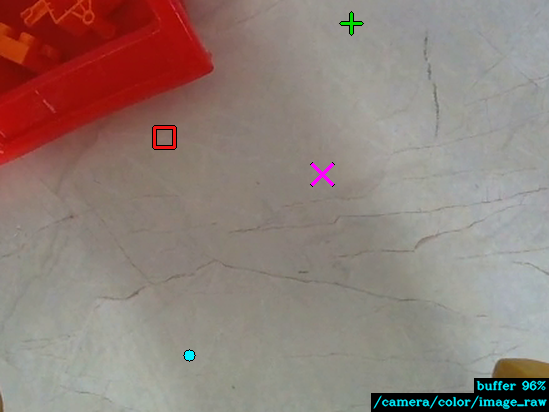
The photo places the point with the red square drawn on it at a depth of 24.0 centimetres.
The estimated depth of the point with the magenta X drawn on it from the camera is 22.2 centimetres.
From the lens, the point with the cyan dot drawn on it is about 23.5 centimetres away.
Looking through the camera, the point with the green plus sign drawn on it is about 22.1 centimetres away.
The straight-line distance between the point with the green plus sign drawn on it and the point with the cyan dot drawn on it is 17.1 centimetres.
